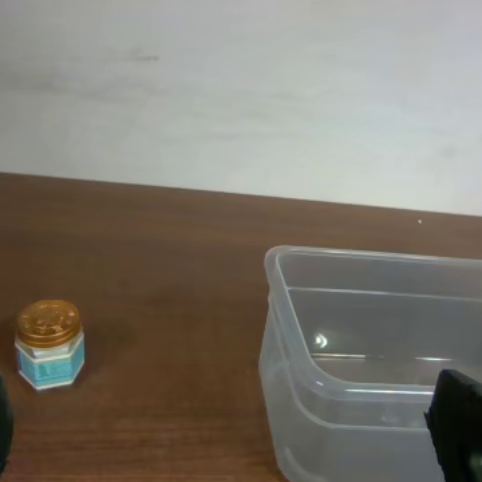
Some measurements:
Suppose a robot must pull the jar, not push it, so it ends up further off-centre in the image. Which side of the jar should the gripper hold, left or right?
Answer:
Left
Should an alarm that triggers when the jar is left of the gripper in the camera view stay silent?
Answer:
No
